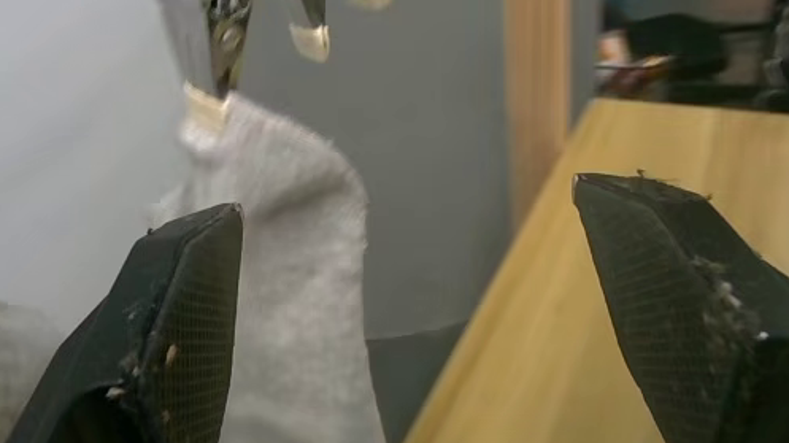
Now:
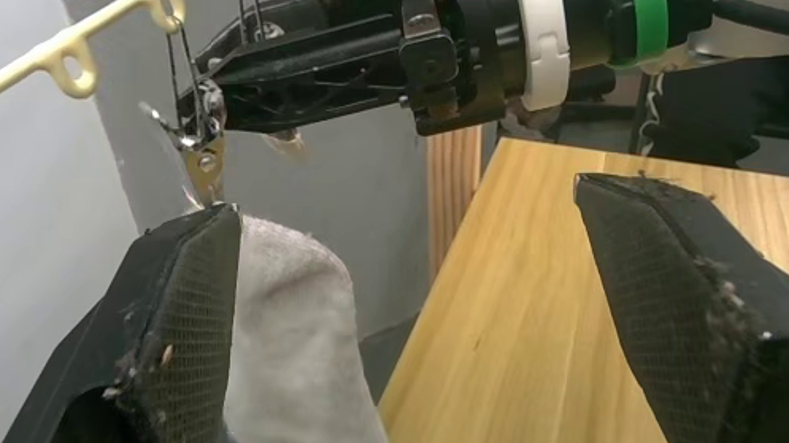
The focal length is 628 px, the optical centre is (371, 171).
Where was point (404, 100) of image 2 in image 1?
moved
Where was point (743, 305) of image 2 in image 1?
on the gripper
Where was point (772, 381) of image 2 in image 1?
on the gripper
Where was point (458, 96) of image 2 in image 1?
moved
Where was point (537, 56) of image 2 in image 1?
moved
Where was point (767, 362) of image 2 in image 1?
on the gripper
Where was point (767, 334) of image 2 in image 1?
on the gripper
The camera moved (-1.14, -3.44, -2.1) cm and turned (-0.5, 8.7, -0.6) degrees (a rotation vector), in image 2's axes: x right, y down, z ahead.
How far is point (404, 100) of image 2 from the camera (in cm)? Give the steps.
Match in image 1: it moved, so can't triangulate
Depth ≈ 18.0 cm
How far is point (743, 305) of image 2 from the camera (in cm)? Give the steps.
Match in image 1: it moves with the camera, so can't triangulate
Depth ≈ 6.5 cm
